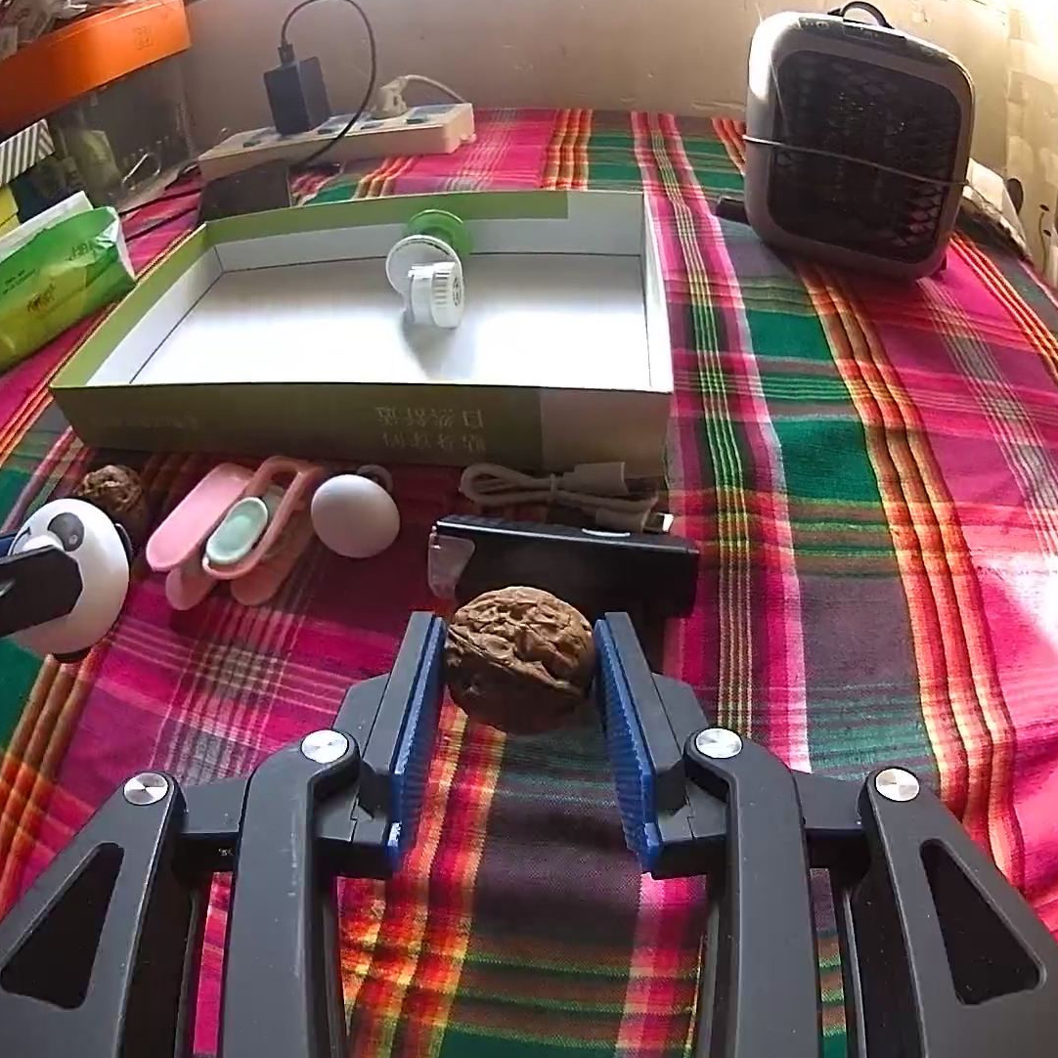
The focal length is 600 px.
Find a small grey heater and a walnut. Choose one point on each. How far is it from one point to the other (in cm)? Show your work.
Small grey heater: pixel (857, 116), depth ≈ 21.0 cm
Walnut: pixel (519, 650), depth ≈ 10.7 cm
Offset in the image plane ≈ 25.7 cm
Depth offset = 21.0 − 10.7 = 10.3 cm
Distance = √(offset in the image plane² + depth offset²) = √(25.7² + 10.3²) = 27.7 cm
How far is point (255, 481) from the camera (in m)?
0.171
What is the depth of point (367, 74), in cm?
52.0
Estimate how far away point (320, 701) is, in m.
0.145
